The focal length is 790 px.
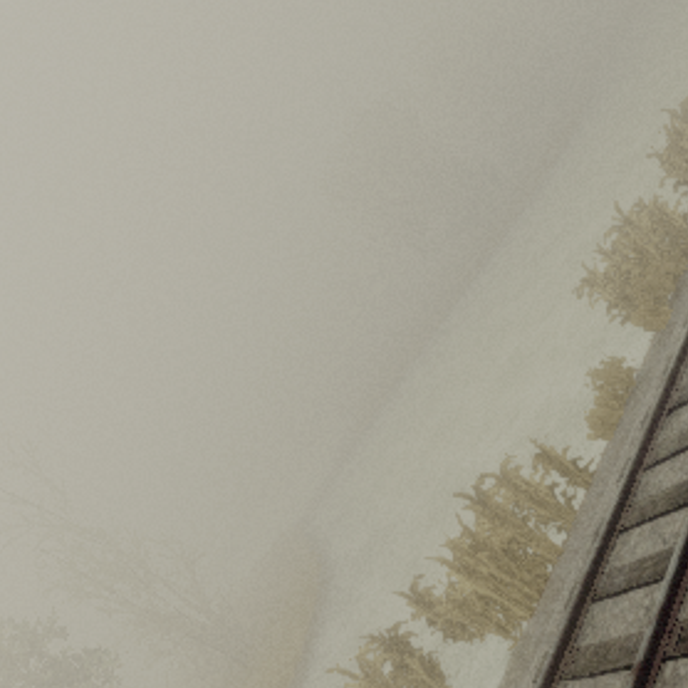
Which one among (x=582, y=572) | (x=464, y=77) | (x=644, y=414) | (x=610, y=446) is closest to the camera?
(x=582, y=572)

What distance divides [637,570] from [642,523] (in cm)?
84

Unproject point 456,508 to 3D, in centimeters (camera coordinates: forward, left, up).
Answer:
(1986, -290, -428)

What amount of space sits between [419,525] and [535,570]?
35.7 feet

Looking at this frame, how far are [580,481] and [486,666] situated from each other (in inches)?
132

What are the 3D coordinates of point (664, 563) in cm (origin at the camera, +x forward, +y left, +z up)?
(774, -325, -223)

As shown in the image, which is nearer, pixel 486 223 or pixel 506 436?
pixel 506 436

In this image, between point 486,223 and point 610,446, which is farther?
point 486,223

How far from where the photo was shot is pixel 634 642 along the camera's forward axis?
719 centimetres

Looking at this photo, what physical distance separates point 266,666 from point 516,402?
11.8 m

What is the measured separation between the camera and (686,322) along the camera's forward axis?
1179cm

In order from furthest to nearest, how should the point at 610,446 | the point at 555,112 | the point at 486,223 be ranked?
the point at 555,112 > the point at 486,223 > the point at 610,446

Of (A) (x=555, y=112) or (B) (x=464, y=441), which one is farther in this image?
(A) (x=555, y=112)

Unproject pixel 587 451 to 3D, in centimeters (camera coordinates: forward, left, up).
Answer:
(1468, -456, -208)

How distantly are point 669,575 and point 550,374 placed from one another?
45.1 feet

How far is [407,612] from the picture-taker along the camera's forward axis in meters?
17.6

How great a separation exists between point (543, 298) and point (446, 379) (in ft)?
27.3

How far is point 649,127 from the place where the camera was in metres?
32.1
